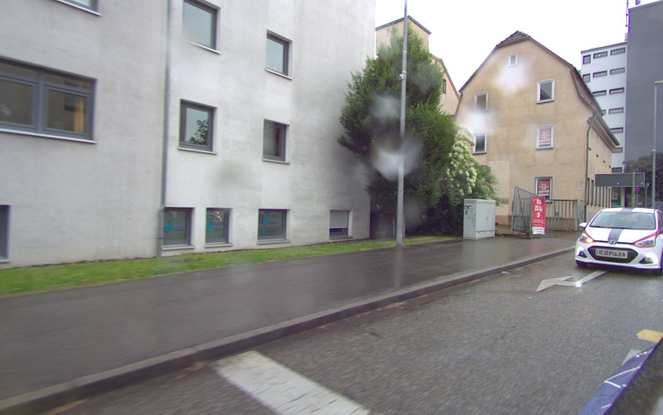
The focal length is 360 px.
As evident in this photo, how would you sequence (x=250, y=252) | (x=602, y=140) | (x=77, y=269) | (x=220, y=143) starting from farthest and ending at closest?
(x=602, y=140) > (x=220, y=143) > (x=250, y=252) > (x=77, y=269)

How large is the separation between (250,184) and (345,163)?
15.7 feet

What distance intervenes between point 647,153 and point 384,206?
42.9 meters

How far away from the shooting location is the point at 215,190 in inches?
428

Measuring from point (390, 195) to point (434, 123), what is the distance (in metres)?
2.89

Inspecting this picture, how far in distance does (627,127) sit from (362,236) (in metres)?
55.3

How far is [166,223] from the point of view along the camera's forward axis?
1010 cm

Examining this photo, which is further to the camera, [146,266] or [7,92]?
[7,92]

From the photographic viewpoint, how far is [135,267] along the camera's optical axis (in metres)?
7.21

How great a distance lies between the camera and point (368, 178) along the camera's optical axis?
1360 cm

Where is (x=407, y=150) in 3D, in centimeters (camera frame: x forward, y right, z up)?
(1272, 264, 191)

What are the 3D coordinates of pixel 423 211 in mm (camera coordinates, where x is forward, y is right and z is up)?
(16954, 4266, -192)

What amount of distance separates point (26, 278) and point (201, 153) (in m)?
5.32

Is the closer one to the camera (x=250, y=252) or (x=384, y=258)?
(x=384, y=258)

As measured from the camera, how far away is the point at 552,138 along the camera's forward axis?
73.2 feet

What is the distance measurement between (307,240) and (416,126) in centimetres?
557

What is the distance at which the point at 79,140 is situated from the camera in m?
8.24

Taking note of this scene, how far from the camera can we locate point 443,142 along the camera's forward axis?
13109 millimetres

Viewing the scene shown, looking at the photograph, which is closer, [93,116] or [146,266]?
[146,266]

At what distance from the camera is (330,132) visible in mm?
14567

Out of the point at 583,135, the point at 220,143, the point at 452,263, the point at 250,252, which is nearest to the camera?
the point at 452,263

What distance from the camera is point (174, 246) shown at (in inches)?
396

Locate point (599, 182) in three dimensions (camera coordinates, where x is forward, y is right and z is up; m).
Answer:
(22.12, 16.02, 1.42)
